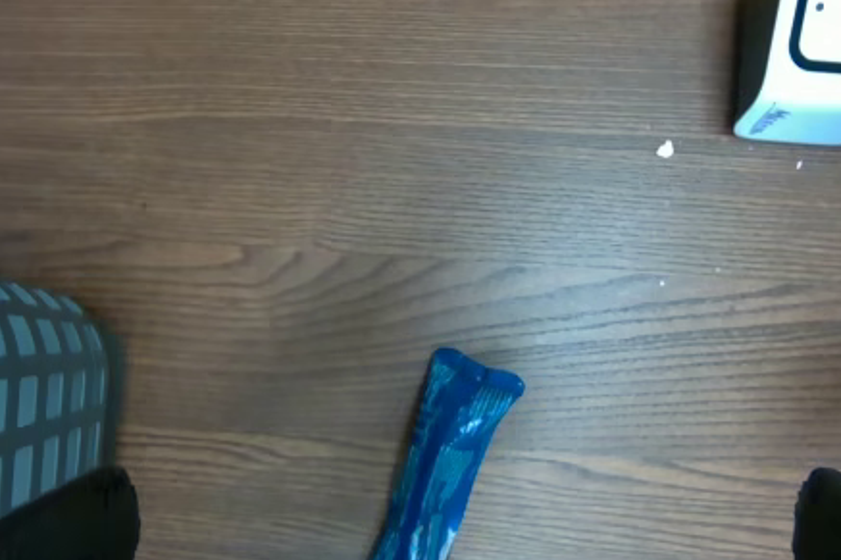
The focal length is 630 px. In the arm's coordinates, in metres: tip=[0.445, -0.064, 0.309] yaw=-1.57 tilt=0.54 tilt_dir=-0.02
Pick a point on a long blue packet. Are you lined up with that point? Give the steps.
Long blue packet: at (474, 393)
Spot straight below the gripper: (448, 380)
Error right in the image ≈ 0.015 m
Error up in the image ≈ -0.008 m
Image right, in the arm's axes = (cos(yaw), sin(yaw)) = (cos(-1.57), sin(-1.57)) = (0.001, -1.000)
Image up, in the arm's axes = (-sin(yaw), cos(yaw)) = (1.000, 0.001)
Move = error right * image right + error up * image up = 0.015 * (0.001, -1.000) + (-0.008) * (1.000, 0.001) = (-0.008, -0.015) m
Target = tip + move = (0.445, -0.064) + (-0.008, -0.015) = (0.437, -0.079) m
Distance to move = sqrt((-0.008)^2 + (-0.015)^2) = 0.017 m
Lined up (within 0.02 m)? 0.017 < 0.02, so yes
